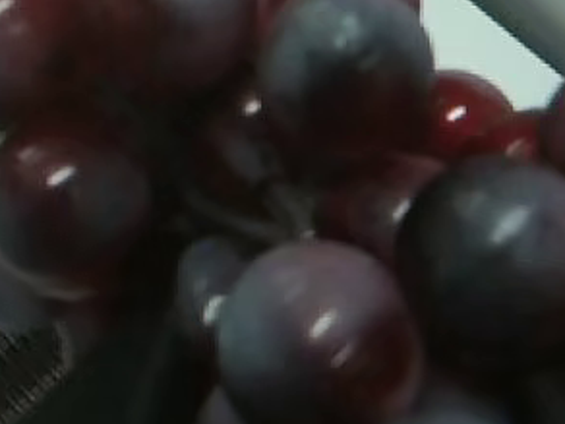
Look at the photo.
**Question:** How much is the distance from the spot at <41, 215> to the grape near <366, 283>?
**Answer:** approx. 4 centimeters

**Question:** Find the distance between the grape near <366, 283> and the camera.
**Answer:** approx. 9 centimeters

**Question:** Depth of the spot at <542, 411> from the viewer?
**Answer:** approx. 9 centimeters

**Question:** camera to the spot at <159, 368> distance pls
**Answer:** approx. 9 centimeters

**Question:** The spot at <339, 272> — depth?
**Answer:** approx. 9 centimeters

